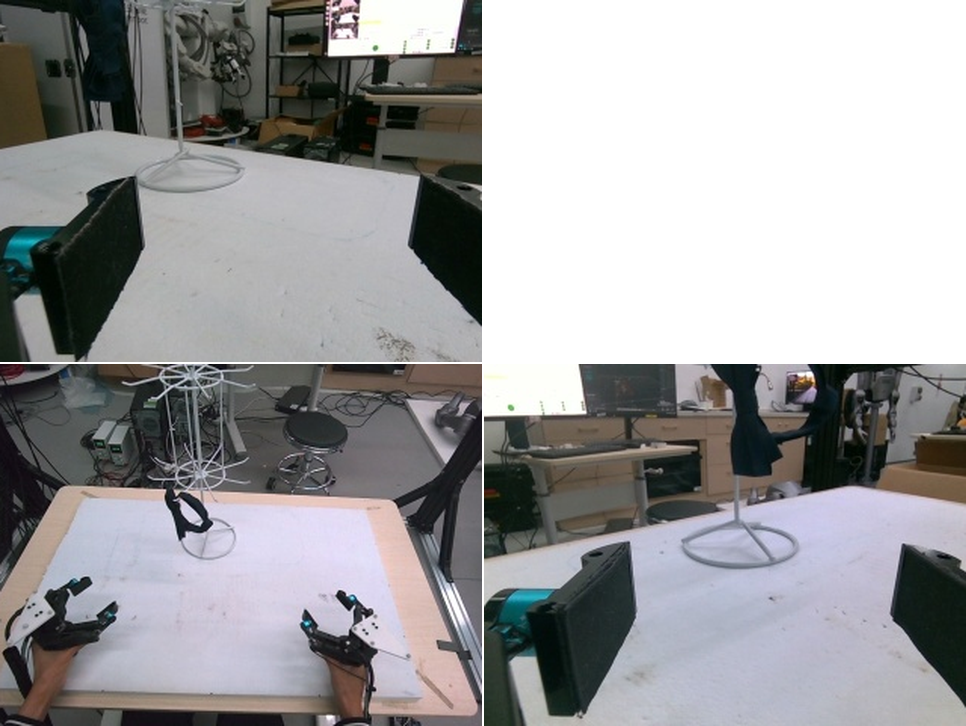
[request] Please tell me whether point (610, 687) or point (691, 506) is farther from the camera. Answer in a sentence.
[reply] Point (691, 506) is further.
[request] How much farther into the scene does the desk located at (602, 458) lie than point (960, 511), in inches? Answer in a sentence.
[reply] I'd say 34.3 inches.
[request] In this photo, does point (573, 566) lie less than 30 inches from the point the shot was taken from?
[reply] Yes.
[request] Quick sanity check: point (939, 443) more than 30 inches out from the camera?
[reply] Yes.
[request] How far is point (828, 462) from me, looking through this camera, in inches? Tell me briefly.
[reply] 112.3 inches or so.
[request] How far does the camera sit from point (645, 693), in inches? Answer in a sentence.
[reply] Its depth is about 7.2 inches.
